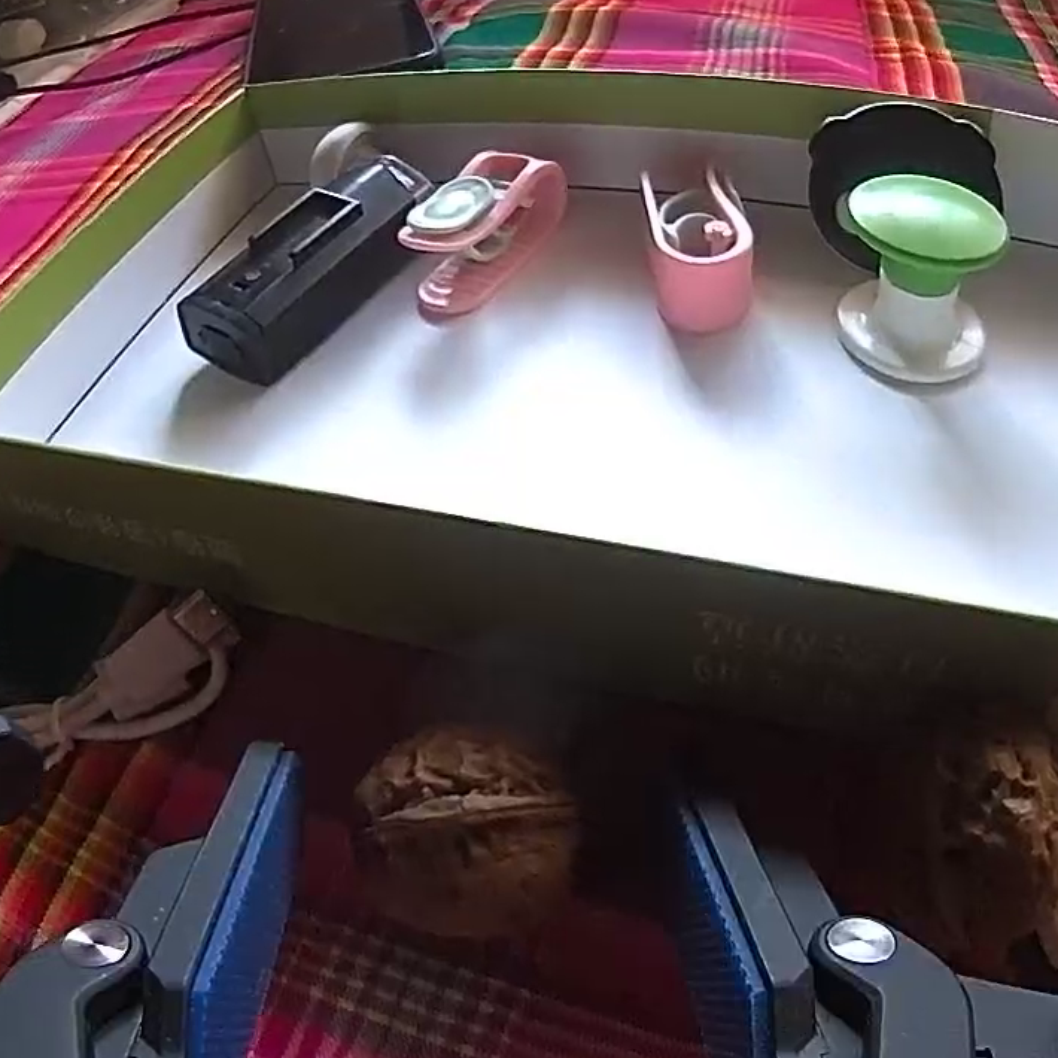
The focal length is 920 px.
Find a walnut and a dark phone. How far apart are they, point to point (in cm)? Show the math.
Walnut: at (468, 838), depth ≈ 10.6 cm
Dark phone: at (352, 24), depth ≈ 33.6 cm
Difference across the image ≈ 25.2 cm
Depth difference = 33.6 - 10.6 = 23.0 cm
Distance = √(difference across the image² + depth difference²) = √(25.2² + 23.0²) = 34.1 cm
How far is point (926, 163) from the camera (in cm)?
17.4
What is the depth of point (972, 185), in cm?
17.2
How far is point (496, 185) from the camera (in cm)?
20.3
